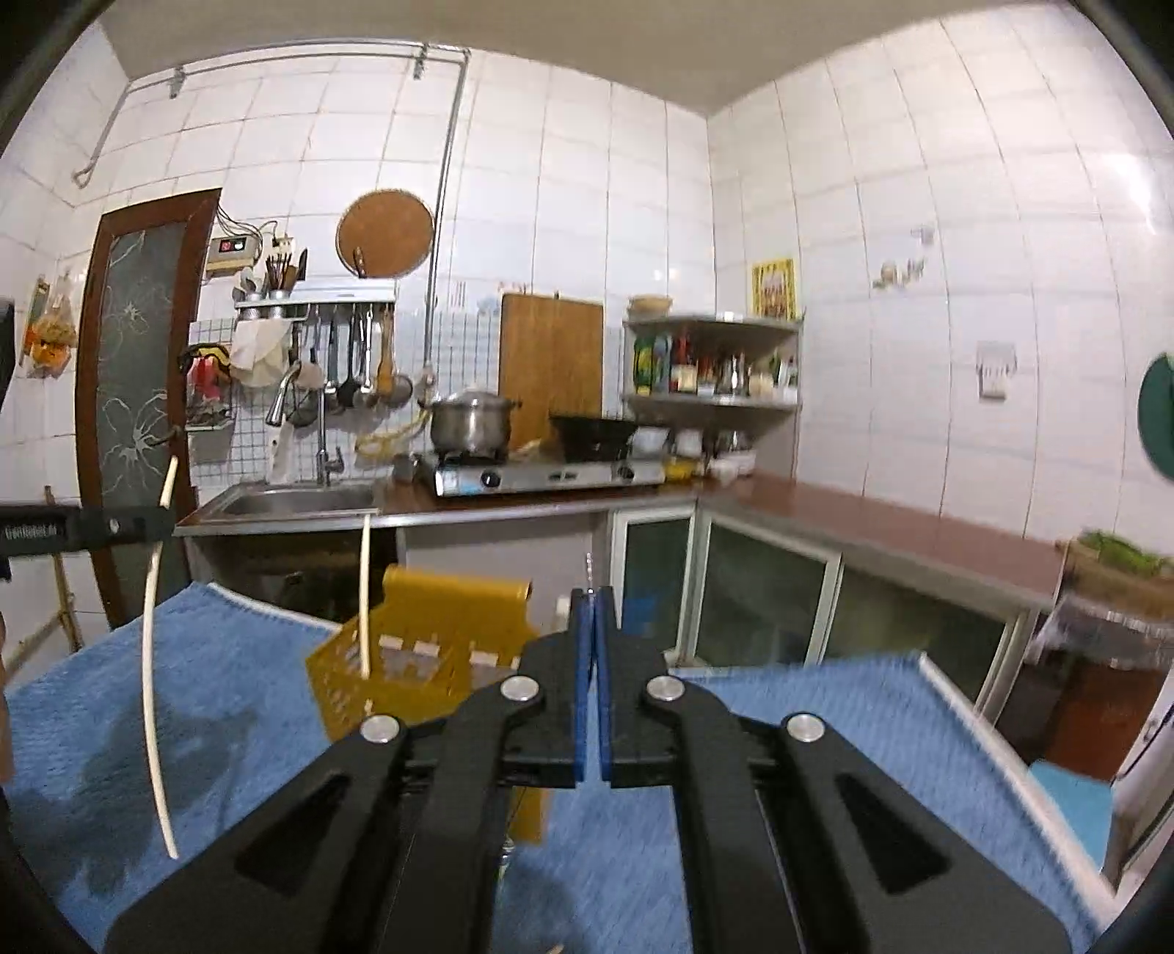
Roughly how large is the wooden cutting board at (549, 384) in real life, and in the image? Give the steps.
Real span ~ 55.1 cm
Endpoints: (548, 436), (552, 298)
Span in the image = sqrt((552 - 548)**2 + (436 - 298)**2) = 138 px
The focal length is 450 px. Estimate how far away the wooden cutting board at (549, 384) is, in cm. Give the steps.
Depth = focal length * real span / span in the image = 450 * 55.1 / 138 = 179.7 cm
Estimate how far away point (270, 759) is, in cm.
25.1
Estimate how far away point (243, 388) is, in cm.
121.8
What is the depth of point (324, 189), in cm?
119.8
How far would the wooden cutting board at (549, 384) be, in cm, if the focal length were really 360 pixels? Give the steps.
Depth = focal length * real span / span in the image = 360 * 55.1 / 138 = 143.7 cm
